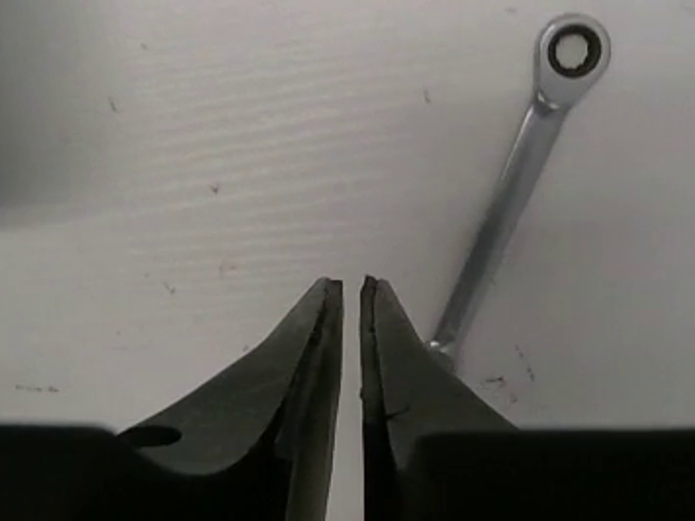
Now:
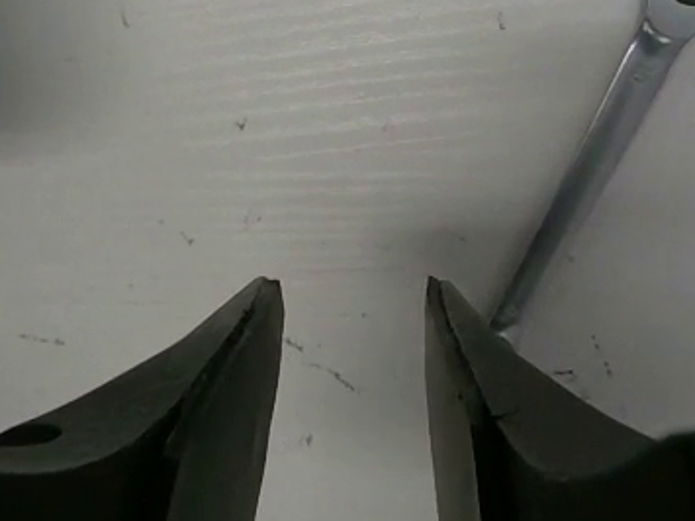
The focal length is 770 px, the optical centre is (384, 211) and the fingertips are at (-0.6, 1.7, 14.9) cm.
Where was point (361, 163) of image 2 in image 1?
[318, 215]
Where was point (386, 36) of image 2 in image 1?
[334, 111]
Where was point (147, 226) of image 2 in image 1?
[134, 280]
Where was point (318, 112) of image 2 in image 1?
[280, 175]
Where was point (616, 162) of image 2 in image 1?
[523, 204]
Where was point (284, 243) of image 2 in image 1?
[255, 286]
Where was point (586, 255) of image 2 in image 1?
[506, 280]
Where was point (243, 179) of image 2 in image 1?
[218, 234]
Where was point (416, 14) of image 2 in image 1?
[357, 93]
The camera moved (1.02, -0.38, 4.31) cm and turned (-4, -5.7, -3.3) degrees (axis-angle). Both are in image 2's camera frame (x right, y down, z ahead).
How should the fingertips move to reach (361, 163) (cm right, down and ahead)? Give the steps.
Match in image 1: (318, 215)
Lens distortion: small
With the camera's turn undone = (318, 215) rotated by (4, 5.7, 3.3) degrees = (396, 160)
Disparity in x = 396 - 361 = 35 px
Pixels from centre = 396 - 384 = 12 px
Depth = (focal length · move right - pixels from centre · move ahead) / disparity = (770 · 1.02 - 12 · 4.31) / 35 = (785.4 - 51.72) / 35 = 733.68 / 35 = 21.0 cm
Right of the camera = (x - centre x) · depth / focal length = (361 - 384) · 21.0 / 770 = -0.6 cm
Down from the camera = (y - centre y) · depth / focal length = (163 - 211) · 21.0 / 770 = -1.3 cm
Offset = (right, down, depth) - fingertips = (-0.6, -1.3, 21.0) - (-0.6, 1.7, 14.9) = (0.0, -3.0, 6.1) cm
Between the fingers? no
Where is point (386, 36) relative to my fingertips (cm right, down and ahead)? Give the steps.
Match in image 1: (334, 111)
Lens distortion: small
With the camera's turn undone = (334, 111) rotated by (4, 5.7, 3.3) degrees = (418, 55)
Disparity in x = 418 - 386 = 32 px
Pixels from centre = 418 - 384 = 34 px
Depth = (focal length · move right - pixels from centre · move ahead) / disparity = (770 · 1.02 - 34 · 4.31) / 32 = (785.4 - 146.54) / 32 = 638.86 / 32 = 20.0 cm
Right of the camera = (x - centre x) · depth / focal length = (386 - 384) · 20.0 / 770 = 0.1 cm
Down from the camera = (y - centre y) · depth / focal length = (36 - 211) · 20.0 / 770 = -4.5 cm
Offset = (right, down, depth) - fingertips = (0.1, -4.5, 20.0) - (-0.6, 1.7, 14.9) = (0.7, -6.2, 5.1) cm
Between the fingers? no
